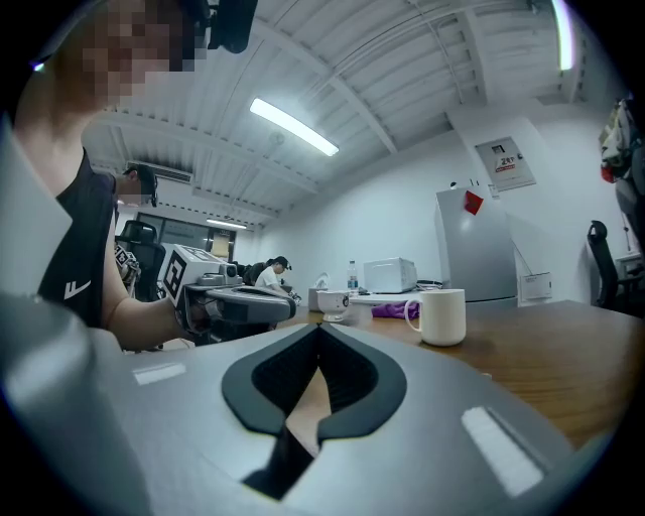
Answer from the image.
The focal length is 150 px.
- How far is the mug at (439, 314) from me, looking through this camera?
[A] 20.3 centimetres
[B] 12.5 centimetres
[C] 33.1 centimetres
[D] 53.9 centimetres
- A
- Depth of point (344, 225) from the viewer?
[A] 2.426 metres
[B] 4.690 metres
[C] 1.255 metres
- A
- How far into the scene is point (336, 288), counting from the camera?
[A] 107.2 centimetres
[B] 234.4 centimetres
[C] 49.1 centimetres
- B
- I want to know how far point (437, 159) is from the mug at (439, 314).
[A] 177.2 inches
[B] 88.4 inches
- B
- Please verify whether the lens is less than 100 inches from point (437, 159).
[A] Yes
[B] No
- A
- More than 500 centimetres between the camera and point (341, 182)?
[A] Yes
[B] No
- B
